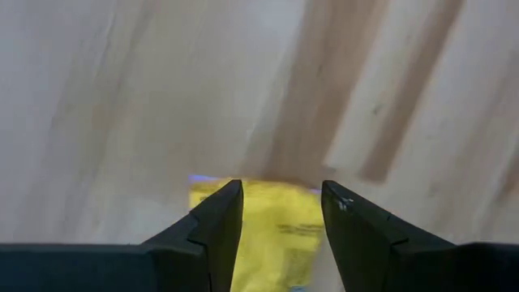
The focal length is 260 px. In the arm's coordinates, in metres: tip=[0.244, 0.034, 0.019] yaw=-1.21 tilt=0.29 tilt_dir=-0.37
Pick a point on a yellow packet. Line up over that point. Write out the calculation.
Yellow packet: pixel (280, 219)
Going straight down, the gripper lands at: (269, 176)
Gap right in the picture ≈ 0.004 m
Gap up in the picture ≈ -0.021 m
Picture right, in the arm's axes = (cos(yaw), sin(yaw)) = (cos(-1.21), sin(-1.21)) = (0.353, -0.936)
Picture up, in the arm's axes = (-sin(yaw), cos(yaw)) = (0.936, 0.353)
Move = gap right · picture right + gap up · picture up = 0.004 · (0.353, -0.936) + (-0.021) · (0.936, 0.353) = (-0.018, -0.011) m
New position = tip + move = (0.244, 0.034) + (-0.018, -0.011) = (0.226, 0.023) m
Length of the move = √((-0.018)² + (-0.011)²) = 0.021 m
Lined up before the move (within 0.02 m)? 0.021 ≥ 0.02, so no
